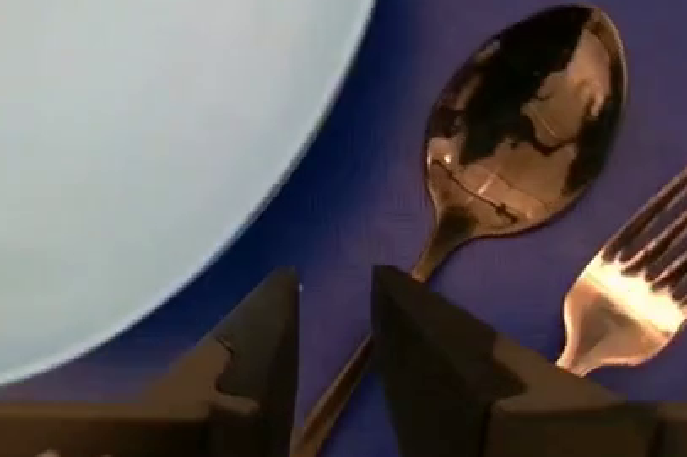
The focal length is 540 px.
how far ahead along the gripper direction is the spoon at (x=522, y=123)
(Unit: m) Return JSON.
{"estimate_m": 0.033}
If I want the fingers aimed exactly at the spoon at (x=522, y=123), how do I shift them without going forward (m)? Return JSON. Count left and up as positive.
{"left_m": -0.048, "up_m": 0.026}
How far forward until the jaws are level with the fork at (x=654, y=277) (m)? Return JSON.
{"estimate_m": 0.007}
